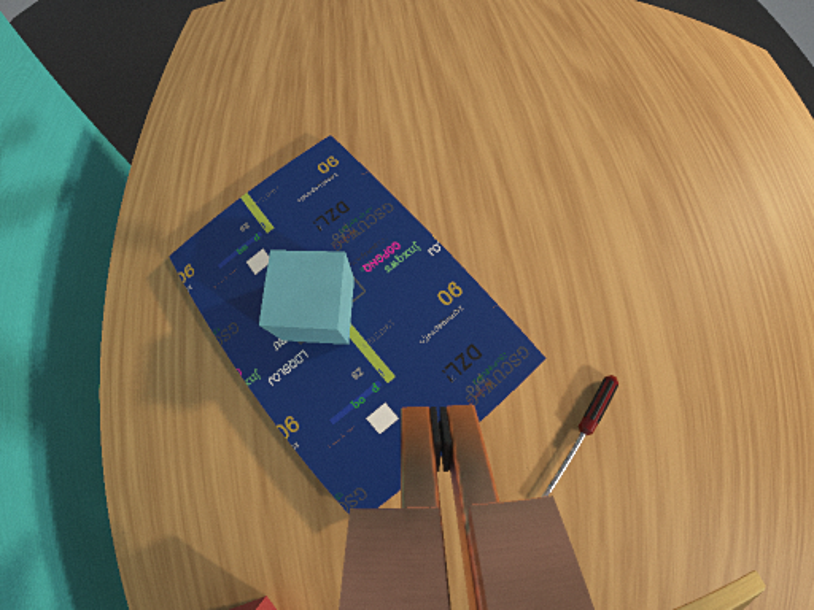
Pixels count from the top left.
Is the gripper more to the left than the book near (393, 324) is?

No.

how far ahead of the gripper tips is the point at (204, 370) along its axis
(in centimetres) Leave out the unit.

11.1

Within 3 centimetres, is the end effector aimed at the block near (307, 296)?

No.

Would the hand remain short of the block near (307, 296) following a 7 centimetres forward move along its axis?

Yes.

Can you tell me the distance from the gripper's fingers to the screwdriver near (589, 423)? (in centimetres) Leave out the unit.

15.5

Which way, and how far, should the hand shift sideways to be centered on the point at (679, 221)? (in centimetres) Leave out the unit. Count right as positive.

23.8

